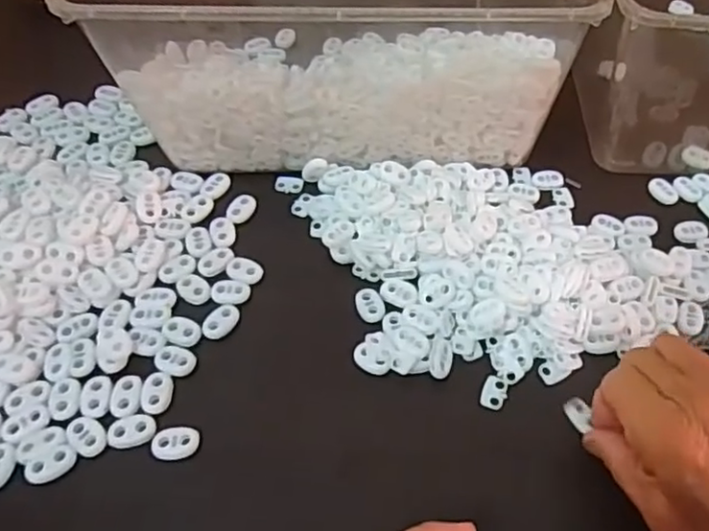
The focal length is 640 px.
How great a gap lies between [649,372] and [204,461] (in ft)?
0.743

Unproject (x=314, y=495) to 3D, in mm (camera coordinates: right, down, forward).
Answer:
(-18, 115, 343)

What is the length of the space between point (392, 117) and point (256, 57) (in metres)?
0.177

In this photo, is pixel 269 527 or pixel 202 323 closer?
pixel 269 527

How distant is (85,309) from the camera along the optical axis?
40.1 cm

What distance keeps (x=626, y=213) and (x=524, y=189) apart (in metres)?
0.071

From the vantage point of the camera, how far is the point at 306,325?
384 millimetres

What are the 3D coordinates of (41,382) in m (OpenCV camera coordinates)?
(-0.162, 0.060, 0.374)

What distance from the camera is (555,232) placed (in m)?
0.394

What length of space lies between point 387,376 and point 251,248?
0.405 ft

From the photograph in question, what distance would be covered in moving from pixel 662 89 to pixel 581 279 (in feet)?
0.622

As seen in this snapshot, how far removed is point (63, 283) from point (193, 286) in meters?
0.071

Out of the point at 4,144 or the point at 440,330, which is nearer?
the point at 440,330

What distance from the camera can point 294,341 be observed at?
1.246ft

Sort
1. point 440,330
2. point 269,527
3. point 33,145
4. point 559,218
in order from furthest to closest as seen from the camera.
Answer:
1. point 33,145
2. point 559,218
3. point 440,330
4. point 269,527

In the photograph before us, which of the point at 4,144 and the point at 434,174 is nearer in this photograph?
the point at 434,174

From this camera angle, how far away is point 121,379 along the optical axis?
1.224 feet

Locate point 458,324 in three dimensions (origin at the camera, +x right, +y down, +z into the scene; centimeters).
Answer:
(6.2, 3.4, 37.4)

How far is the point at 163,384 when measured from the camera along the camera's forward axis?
1.216 feet

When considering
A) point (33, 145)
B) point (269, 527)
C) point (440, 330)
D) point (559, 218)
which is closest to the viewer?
point (269, 527)

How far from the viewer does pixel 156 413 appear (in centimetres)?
36.3

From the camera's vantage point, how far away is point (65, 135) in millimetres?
487

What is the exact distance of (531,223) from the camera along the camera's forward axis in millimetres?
400
